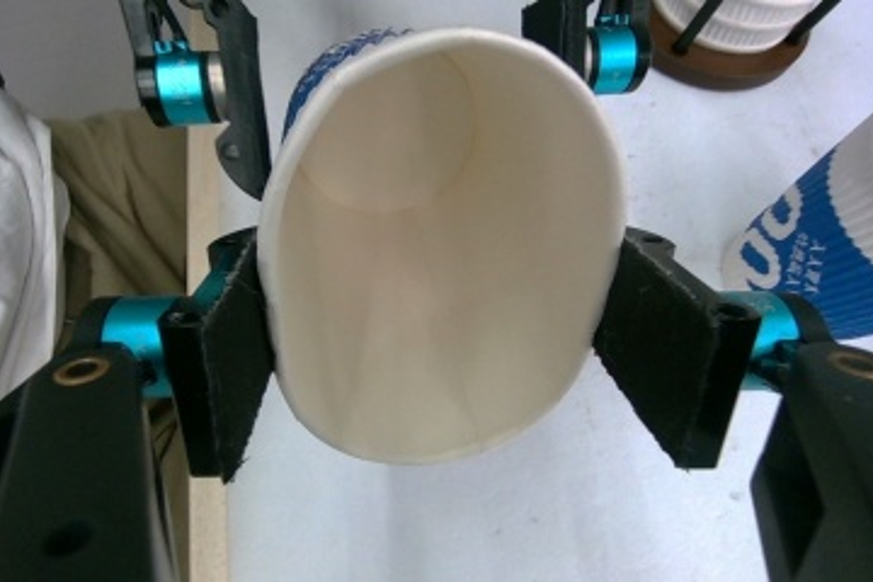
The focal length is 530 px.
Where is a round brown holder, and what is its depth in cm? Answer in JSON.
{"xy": [711, 69], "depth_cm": 26.7}
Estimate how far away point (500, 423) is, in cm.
11.5
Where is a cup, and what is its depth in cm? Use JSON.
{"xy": [440, 231], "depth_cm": 15.6}
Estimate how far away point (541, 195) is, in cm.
11.6
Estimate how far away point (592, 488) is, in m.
0.201
